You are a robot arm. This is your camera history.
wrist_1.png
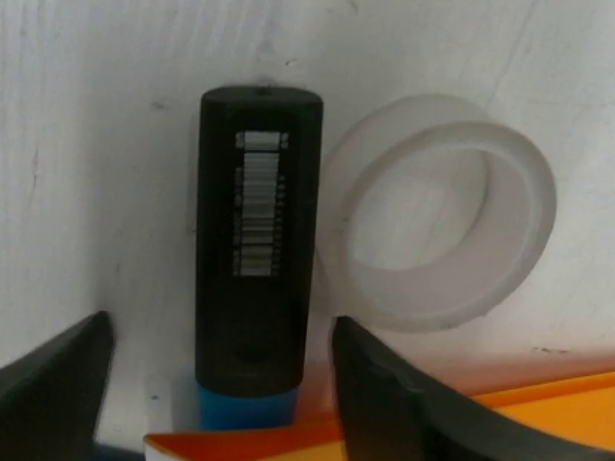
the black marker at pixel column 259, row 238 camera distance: 0.121m
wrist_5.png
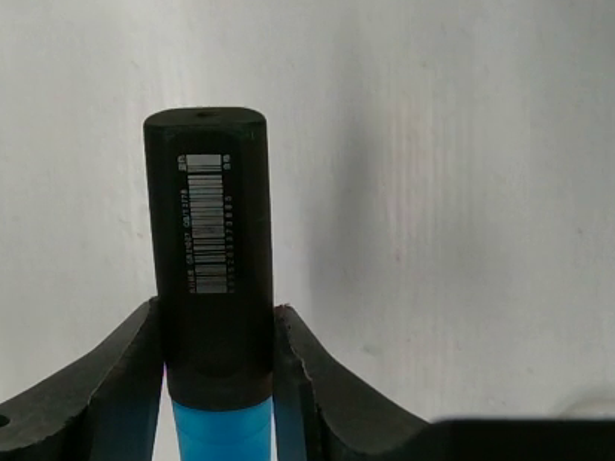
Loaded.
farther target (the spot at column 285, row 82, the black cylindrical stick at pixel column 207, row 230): the spot at column 285, row 82
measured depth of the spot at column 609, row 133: 0.223m
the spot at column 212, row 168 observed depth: 0.112m
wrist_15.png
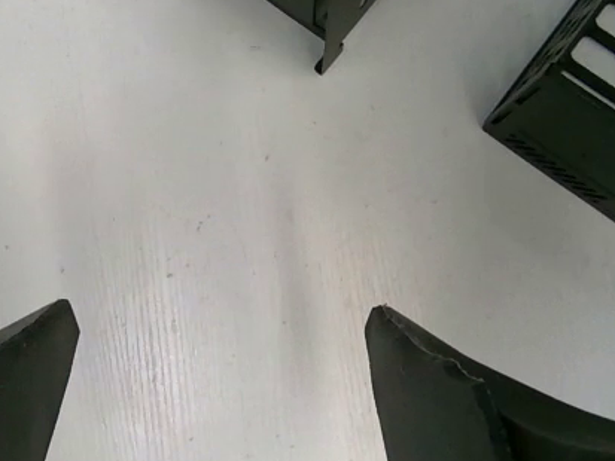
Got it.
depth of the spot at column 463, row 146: 0.349m
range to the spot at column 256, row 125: 0.347m
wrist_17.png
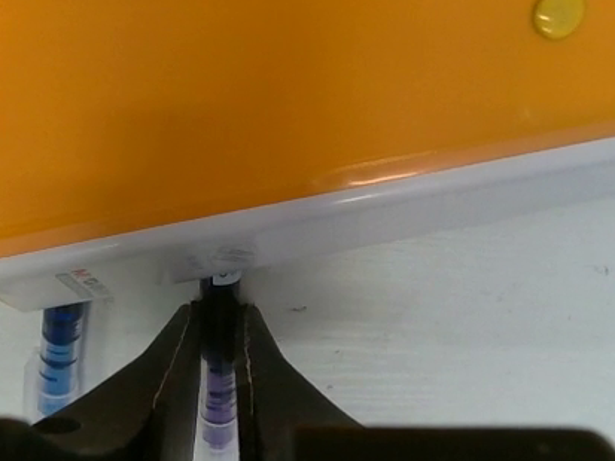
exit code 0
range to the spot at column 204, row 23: 0.093m
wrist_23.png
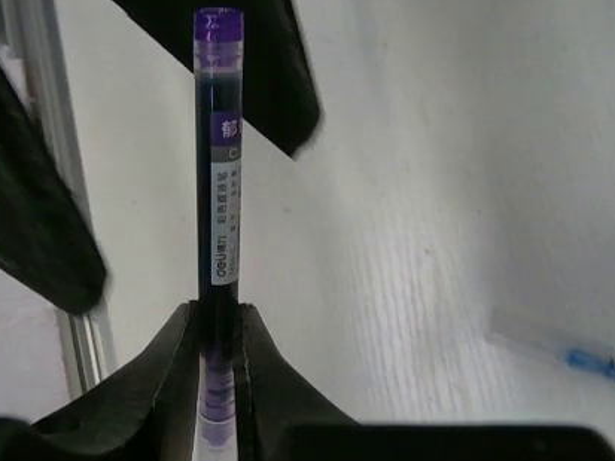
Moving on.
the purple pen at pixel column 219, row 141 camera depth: 0.117m
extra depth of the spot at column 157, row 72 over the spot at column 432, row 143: 0.069m
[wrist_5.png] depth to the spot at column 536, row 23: 0.220m
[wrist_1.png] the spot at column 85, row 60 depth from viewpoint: 0.114m
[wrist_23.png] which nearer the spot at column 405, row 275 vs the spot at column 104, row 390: the spot at column 104, row 390
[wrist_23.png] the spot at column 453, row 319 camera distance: 0.259m
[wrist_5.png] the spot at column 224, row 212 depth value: 0.117m
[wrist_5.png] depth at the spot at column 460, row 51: 0.223m
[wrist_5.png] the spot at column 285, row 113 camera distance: 0.229m
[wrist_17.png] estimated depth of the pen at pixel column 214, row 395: 0.150m
